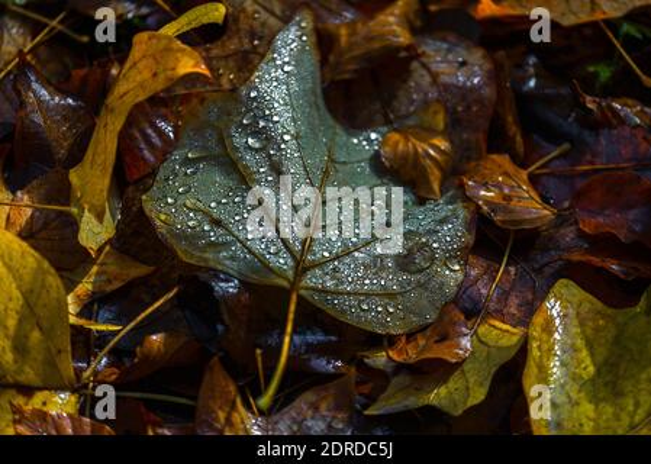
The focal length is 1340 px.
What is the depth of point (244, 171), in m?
0.460
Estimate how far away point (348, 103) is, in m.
0.511
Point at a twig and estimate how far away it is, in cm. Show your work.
Location: (123, 332)
Endpoints: (81, 377), (177, 287)
Size in the image = sqrt((177 - 81)^2 + (377 - 287)^2) = 132 px
True size ≈ 4.4 cm
Distance from the camera = focal length * true size / size in the image = 1340 * 4.4 / 132 = 44.7 cm
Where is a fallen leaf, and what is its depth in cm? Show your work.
Location: (303, 152)
Endpoints: (190, 121), (442, 303)
Size in the image = sqrt((442 - 190)^2 + (303 - 121)^2) = 311 px
True size ≈ 10.6 cm
Distance from the camera = focal length * true size / size in the image = 1340 * 10.6 / 311 = 45.7 cm
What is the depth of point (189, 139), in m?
0.462
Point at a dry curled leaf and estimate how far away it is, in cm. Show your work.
Location: (122, 97)
Endpoints: (81, 242), (180, 19)
Size in the image = sqrt((180 - 81)^2 + (242 - 19)^2) = 244 px
True size ≈ 8.2 cm
Distance from the camera = focal length * true size / size in the image = 1340 * 8.2 / 244 = 45.0 cm
